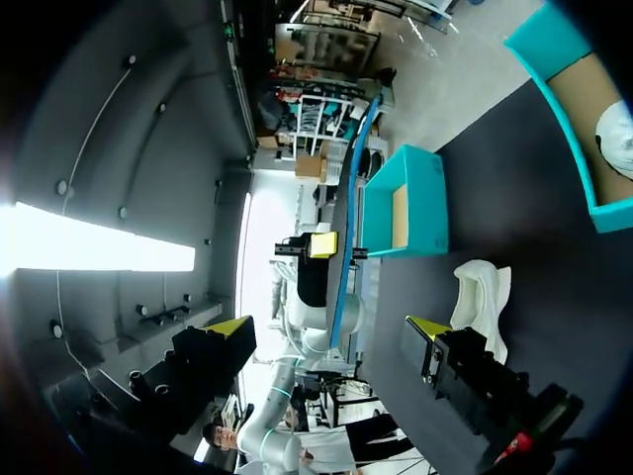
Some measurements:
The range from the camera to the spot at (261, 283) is 4.75m.
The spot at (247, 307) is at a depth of 4.66m.
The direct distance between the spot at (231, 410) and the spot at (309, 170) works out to 5.39m.
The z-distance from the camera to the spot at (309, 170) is 2.72m.
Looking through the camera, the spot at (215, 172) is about 4.21m away.
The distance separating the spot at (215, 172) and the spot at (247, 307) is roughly 3.36m.
